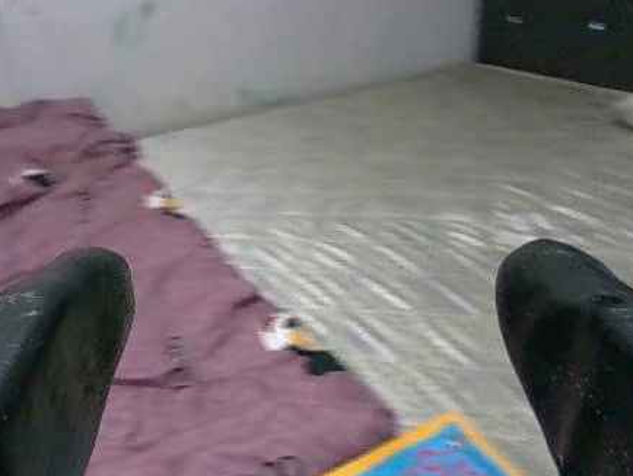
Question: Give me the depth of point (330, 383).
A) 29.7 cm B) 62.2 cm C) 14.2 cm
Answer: B) 62.2 cm

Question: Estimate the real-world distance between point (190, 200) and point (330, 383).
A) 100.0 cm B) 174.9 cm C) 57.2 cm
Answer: C) 57.2 cm

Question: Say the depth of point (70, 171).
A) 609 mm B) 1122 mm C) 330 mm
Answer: B) 1122 mm

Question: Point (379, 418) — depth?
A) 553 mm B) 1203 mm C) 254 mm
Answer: A) 553 mm

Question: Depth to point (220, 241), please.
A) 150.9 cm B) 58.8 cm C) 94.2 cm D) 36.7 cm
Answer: C) 94.2 cm

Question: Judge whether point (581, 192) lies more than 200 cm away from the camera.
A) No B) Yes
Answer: A) No

